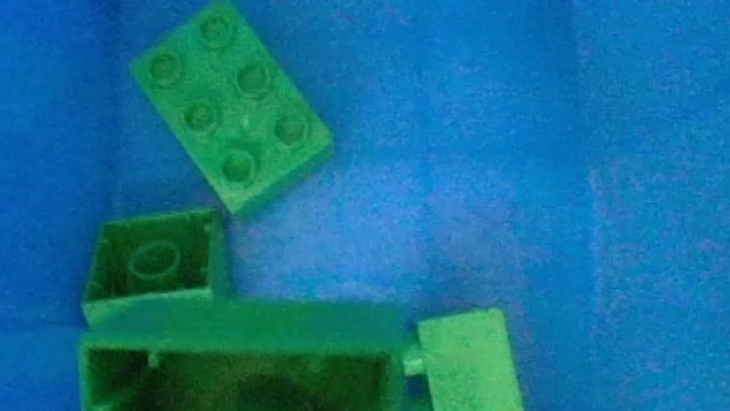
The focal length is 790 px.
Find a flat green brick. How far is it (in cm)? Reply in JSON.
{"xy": [229, 106], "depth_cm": 19.6}
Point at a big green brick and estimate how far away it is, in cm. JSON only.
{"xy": [241, 393], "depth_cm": 9.4}
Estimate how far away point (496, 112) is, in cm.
21.0
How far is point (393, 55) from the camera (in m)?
0.215
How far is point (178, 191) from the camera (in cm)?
21.4
